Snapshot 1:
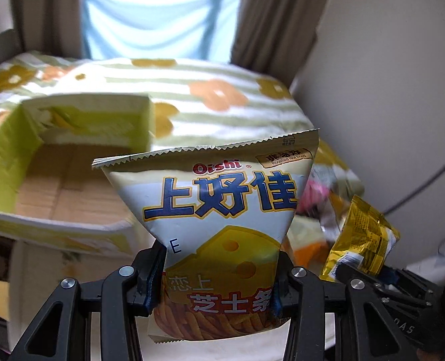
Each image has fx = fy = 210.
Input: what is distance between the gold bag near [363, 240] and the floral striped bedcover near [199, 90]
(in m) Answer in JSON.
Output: {"value_m": 0.935}
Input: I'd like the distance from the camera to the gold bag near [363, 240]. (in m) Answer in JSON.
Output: {"value_m": 0.163}
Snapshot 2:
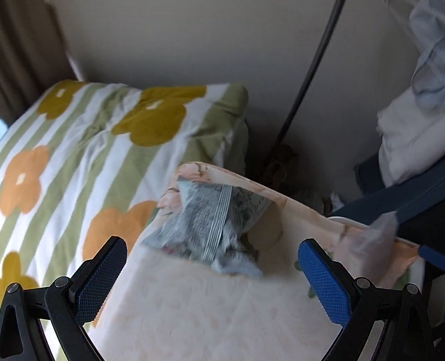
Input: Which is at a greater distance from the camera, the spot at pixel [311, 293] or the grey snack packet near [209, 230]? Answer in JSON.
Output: {"value": "spot at pixel [311, 293]"}
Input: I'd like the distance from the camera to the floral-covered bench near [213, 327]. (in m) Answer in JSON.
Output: {"value_m": 0.187}
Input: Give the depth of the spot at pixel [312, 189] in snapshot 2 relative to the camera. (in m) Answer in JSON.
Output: {"value_m": 0.990}
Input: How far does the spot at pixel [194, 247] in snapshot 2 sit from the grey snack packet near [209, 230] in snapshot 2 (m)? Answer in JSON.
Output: {"value_m": 0.021}
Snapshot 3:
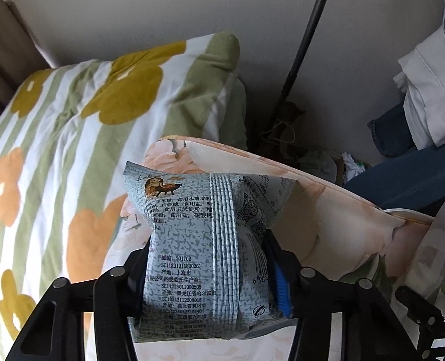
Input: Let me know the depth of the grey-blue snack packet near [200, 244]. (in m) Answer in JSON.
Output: {"value_m": 0.080}
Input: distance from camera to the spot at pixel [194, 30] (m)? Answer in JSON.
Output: {"value_m": 0.490}
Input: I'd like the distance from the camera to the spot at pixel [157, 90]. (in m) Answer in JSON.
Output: {"value_m": 0.344}
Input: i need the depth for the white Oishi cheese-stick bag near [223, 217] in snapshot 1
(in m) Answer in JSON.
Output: {"value_m": 0.077}
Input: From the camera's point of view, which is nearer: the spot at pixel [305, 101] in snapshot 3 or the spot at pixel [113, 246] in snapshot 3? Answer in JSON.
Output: {"value": "spot at pixel [113, 246] in snapshot 3"}
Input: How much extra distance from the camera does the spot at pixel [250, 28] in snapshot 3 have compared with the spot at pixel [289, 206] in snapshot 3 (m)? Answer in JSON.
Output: {"value_m": 0.302}
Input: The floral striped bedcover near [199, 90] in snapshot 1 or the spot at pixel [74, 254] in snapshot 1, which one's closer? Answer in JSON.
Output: {"value": "spot at pixel [74, 254] in snapshot 1"}
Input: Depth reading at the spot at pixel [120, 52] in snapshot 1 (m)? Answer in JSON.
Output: {"value_m": 1.149}
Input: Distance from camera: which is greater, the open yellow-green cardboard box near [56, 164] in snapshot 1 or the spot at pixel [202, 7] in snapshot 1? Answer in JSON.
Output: {"value": "spot at pixel [202, 7] in snapshot 1"}
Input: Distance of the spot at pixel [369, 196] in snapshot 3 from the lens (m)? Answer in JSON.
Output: {"value_m": 0.391}
